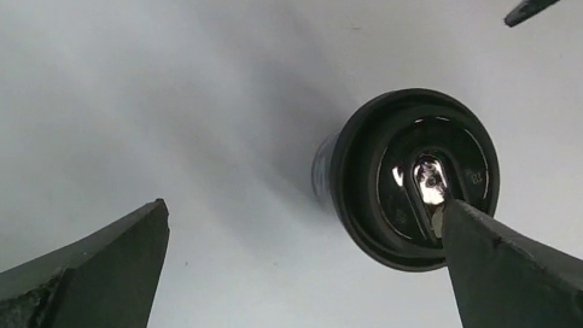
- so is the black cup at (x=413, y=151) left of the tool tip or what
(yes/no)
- No
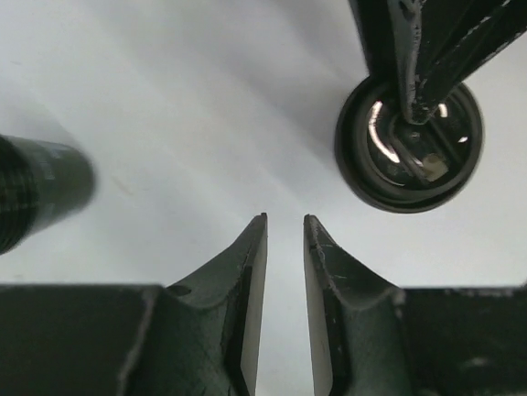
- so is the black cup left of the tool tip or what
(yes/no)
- Yes
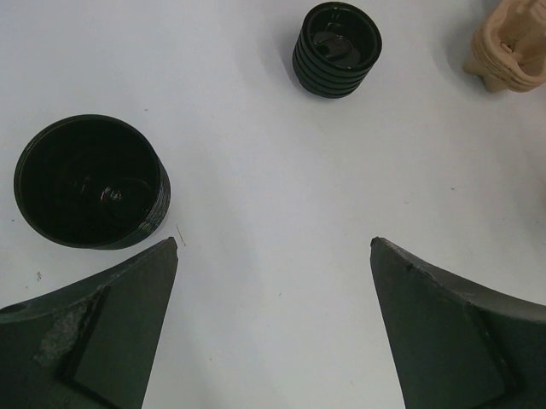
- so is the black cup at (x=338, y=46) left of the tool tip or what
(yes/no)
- No
